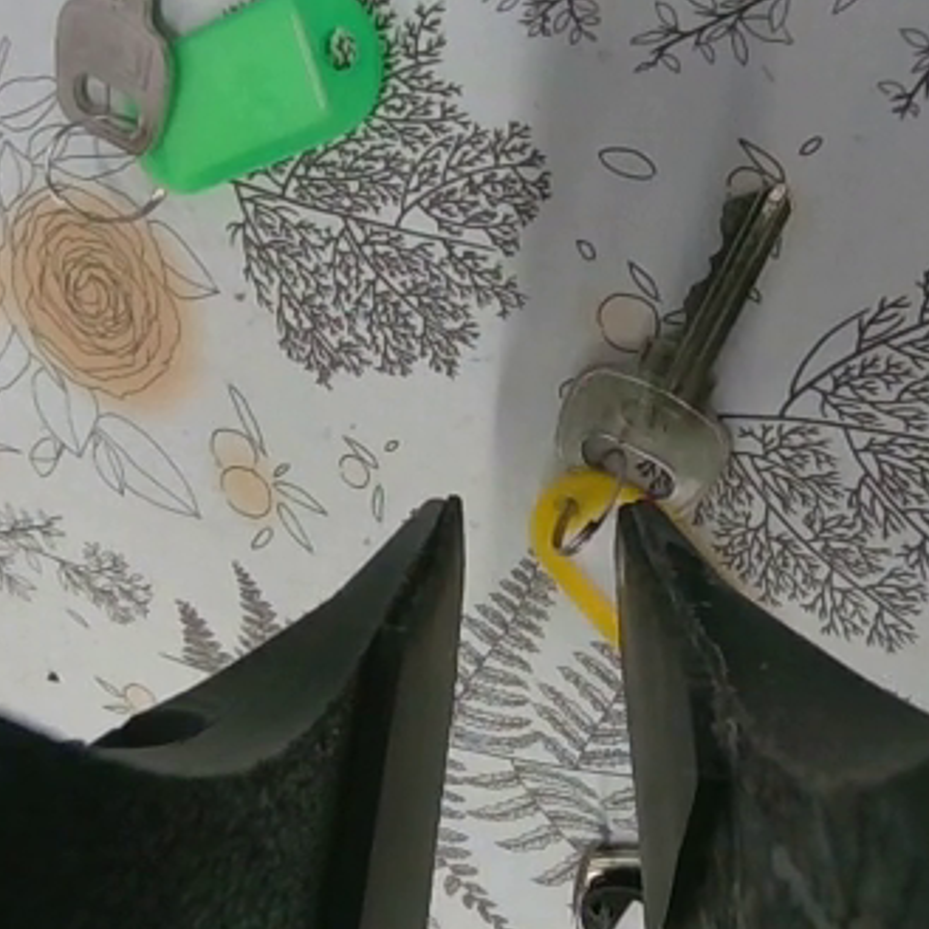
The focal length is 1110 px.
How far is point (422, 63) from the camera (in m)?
0.153
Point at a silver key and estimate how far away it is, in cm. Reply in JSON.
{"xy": [114, 63], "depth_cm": 16.9}
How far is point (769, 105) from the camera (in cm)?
13.8
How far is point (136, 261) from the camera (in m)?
0.186
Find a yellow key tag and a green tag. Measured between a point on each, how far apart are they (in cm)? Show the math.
Yellow key tag: pixel (583, 495), depth ≈ 16.6 cm
Green tag: pixel (283, 77), depth ≈ 15.8 cm
Gap across the image ≈ 7.4 cm
Depth gap = 16.6 - 15.8 = 0.8 cm
Distance = √(gap across the image² + depth gap²) = √(7.4² + 0.8²) = 7.4 cm
